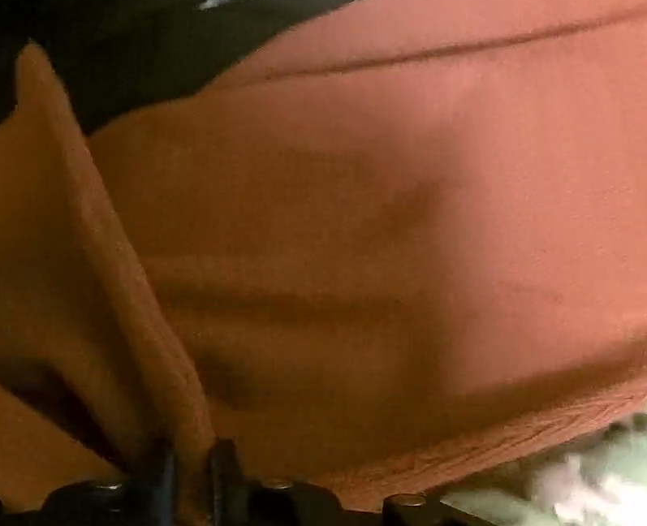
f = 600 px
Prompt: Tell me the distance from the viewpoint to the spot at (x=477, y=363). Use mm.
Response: 163

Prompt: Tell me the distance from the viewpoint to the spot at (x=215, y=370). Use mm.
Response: 158

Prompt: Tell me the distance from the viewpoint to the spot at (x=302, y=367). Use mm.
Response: 161

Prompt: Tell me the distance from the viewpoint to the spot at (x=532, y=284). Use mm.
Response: 170

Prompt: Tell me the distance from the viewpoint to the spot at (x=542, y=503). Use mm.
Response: 158

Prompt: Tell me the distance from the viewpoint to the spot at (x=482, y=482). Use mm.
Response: 153

